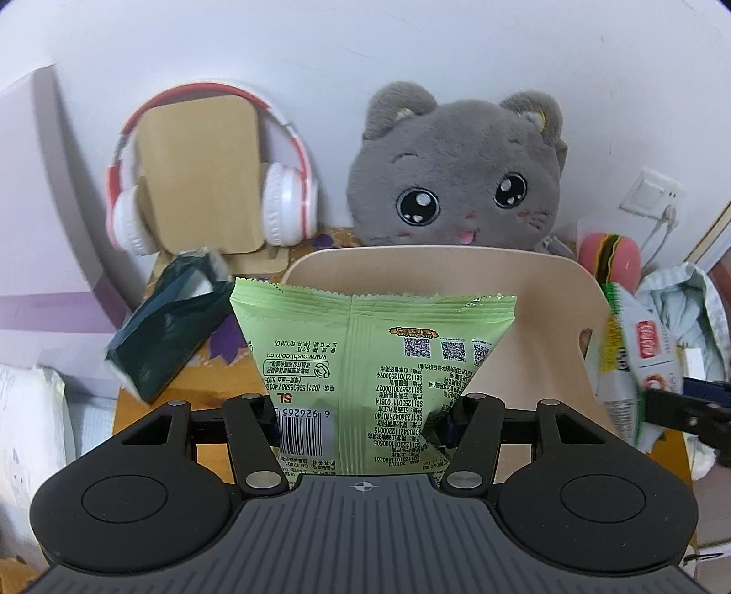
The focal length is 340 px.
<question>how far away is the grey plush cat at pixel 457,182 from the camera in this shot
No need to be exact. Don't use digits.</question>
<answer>thirty-one centimetres</answer>
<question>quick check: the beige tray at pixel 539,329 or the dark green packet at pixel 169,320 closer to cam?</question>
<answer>the dark green packet</answer>
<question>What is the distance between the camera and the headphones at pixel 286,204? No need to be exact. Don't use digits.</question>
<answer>thirty-one centimetres</answer>
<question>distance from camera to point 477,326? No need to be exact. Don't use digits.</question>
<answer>twelve centimetres</answer>
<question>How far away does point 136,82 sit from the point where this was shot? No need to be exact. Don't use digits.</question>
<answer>twenty-three centimetres</answer>
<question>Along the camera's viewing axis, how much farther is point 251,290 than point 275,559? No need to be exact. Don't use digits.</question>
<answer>eight centimetres</answer>
